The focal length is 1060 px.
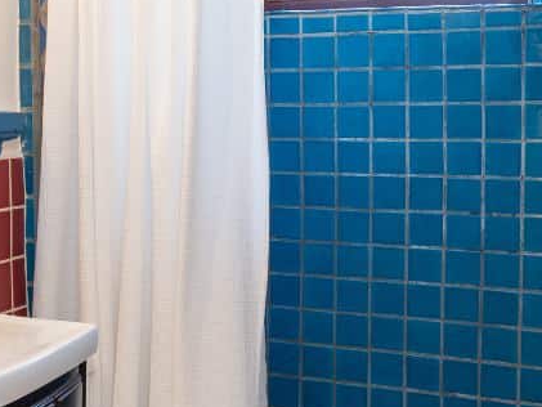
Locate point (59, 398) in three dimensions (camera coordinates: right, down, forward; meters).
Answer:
(-0.32, 0.29, 1.57)

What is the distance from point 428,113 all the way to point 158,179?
0.92 metres

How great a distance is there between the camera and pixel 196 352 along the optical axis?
234 centimetres

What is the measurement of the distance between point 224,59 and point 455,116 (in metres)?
0.83

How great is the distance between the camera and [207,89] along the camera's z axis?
2.31 metres

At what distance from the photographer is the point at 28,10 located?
250 cm

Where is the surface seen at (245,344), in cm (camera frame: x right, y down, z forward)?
(-6, 31, 234)

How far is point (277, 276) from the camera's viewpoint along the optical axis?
308cm

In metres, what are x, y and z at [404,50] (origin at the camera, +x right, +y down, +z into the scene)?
(0.35, -0.41, 2.92)

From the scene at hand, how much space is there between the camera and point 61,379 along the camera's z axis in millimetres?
1592

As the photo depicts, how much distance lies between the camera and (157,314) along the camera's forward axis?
234 cm

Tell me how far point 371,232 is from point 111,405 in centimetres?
94

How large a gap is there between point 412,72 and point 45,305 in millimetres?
1177

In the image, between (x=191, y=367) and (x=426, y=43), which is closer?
(x=191, y=367)

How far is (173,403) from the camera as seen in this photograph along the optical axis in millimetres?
2342

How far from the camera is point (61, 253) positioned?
96.0 inches

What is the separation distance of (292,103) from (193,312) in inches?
34.5

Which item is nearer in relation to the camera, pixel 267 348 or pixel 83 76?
pixel 83 76

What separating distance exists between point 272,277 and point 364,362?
346 millimetres

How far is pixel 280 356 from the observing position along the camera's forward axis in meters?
3.11
